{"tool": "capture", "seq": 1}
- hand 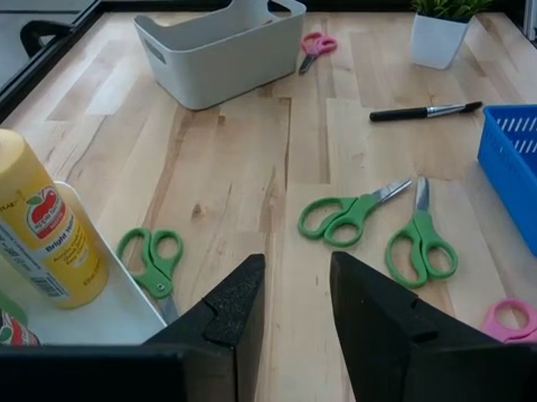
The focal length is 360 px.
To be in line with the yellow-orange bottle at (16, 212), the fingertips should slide 15 centimeters left.
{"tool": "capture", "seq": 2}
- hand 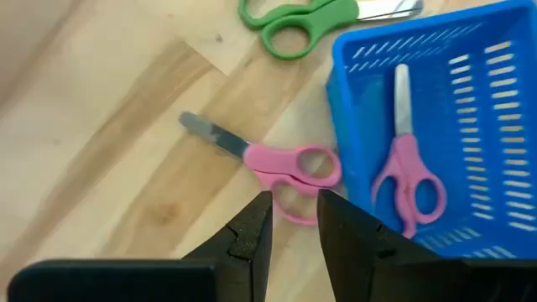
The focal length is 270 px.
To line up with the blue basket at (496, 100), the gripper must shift right.
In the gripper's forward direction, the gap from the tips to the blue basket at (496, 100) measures 8 centimeters.
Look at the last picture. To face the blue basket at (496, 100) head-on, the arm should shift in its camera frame up.
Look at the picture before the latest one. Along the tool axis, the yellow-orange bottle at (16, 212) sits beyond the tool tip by 9 centimeters.
